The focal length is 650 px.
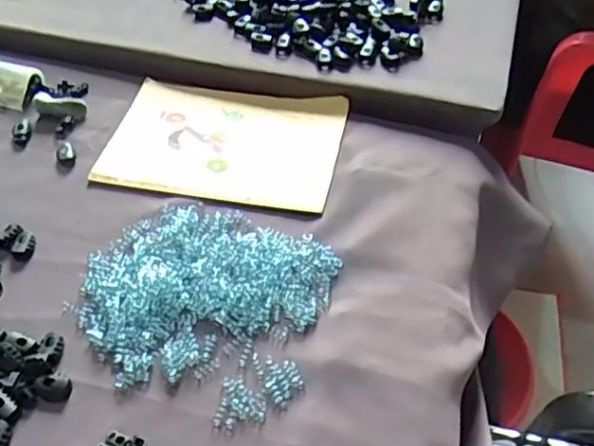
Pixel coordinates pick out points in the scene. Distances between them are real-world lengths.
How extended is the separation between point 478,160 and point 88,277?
0.355 metres

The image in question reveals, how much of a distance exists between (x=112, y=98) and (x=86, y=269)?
23.0 centimetres

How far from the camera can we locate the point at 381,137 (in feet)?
1.982

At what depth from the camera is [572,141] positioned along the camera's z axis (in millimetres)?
881

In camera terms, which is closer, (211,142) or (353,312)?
(353,312)

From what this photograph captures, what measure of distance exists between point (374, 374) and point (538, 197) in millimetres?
927

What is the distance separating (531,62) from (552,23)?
7.9 centimetres

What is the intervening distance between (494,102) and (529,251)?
0.142m

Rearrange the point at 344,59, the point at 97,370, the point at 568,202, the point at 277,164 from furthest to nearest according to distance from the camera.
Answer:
the point at 568,202, the point at 344,59, the point at 277,164, the point at 97,370

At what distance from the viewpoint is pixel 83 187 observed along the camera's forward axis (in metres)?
0.571

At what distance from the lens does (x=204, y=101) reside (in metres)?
0.645

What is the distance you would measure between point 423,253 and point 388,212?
0.046 meters

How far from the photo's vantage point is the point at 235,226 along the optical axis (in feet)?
1.732

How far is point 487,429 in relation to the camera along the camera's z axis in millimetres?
465

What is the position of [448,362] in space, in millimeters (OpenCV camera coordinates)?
(106, 97, 450)

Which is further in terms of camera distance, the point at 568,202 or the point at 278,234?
the point at 568,202

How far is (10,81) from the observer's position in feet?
2.149

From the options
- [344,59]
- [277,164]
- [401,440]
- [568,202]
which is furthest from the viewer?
[568,202]

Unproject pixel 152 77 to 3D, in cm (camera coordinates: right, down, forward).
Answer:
(-15.1, -15.2, 67.5)

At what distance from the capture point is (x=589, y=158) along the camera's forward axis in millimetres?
899

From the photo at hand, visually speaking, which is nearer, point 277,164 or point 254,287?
point 254,287

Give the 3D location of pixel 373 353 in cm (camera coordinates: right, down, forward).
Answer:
(5.3, 9.0, 44.5)

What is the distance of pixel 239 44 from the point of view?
0.676m
